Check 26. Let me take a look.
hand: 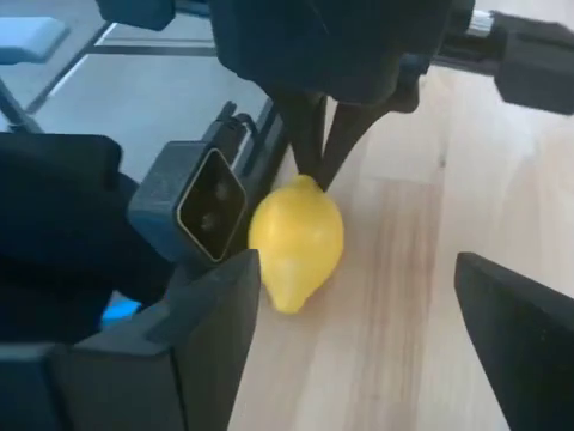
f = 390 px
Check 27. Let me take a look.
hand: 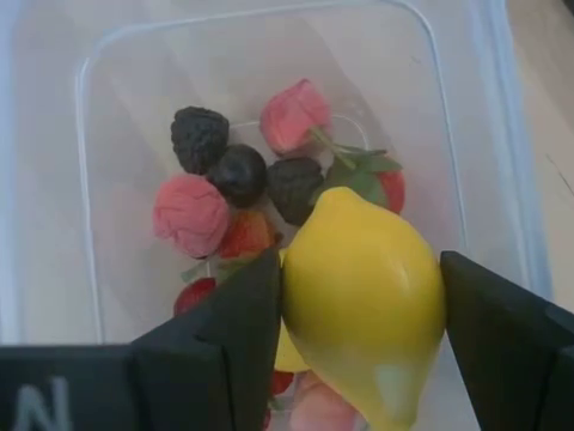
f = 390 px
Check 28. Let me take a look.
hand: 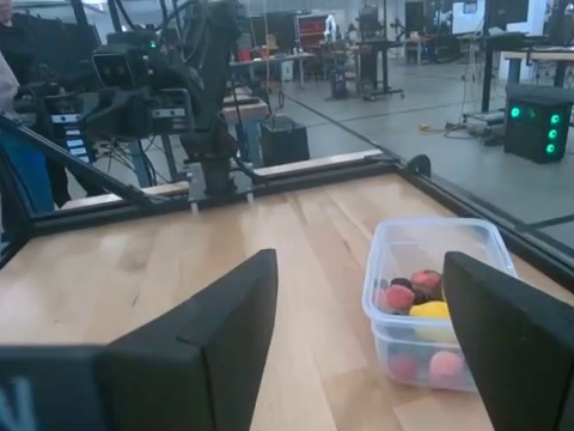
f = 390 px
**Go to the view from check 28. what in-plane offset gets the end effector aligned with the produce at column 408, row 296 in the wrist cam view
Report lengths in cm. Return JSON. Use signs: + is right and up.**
{"right_cm": 7.5, "up_cm": -16.0}

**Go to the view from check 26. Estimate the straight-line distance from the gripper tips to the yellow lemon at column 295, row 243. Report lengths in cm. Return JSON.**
{"value_cm": 5.6}

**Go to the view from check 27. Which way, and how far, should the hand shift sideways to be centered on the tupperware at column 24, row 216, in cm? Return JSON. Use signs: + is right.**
{"right_cm": -14.1}

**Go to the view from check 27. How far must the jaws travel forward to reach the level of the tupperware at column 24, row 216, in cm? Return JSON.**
{"value_cm": 6.2}

